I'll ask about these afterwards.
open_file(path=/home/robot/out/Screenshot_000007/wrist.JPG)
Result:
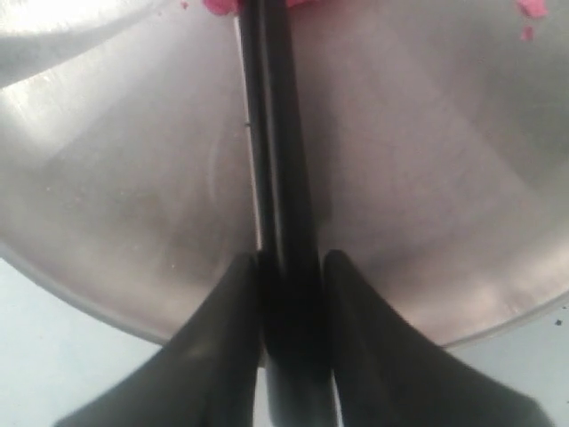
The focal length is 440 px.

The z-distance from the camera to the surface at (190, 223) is 14cm.
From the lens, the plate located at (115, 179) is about 14cm away.
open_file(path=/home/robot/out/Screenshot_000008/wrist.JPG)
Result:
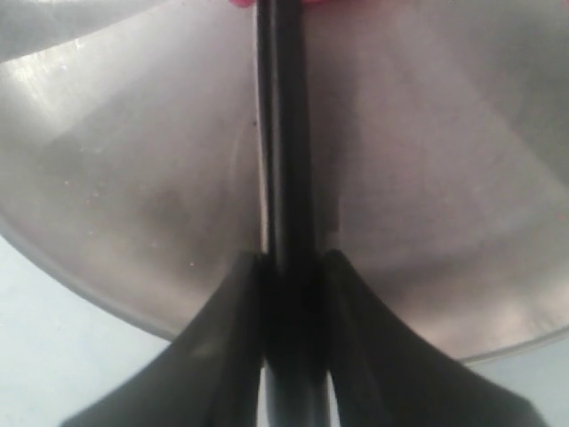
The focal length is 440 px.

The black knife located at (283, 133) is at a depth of 11cm.
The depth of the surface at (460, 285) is 13cm.
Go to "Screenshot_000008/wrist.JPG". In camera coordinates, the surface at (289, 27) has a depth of 11cm.
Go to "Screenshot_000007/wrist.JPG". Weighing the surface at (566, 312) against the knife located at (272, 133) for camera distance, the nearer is the knife located at (272, 133).
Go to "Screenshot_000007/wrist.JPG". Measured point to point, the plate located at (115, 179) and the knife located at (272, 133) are 5cm apart.
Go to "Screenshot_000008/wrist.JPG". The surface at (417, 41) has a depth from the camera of 12cm.
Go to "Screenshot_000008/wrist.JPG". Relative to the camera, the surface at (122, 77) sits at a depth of 12cm.
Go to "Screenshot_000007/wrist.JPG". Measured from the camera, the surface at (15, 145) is 13cm away.
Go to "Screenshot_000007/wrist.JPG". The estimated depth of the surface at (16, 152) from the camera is 13cm.
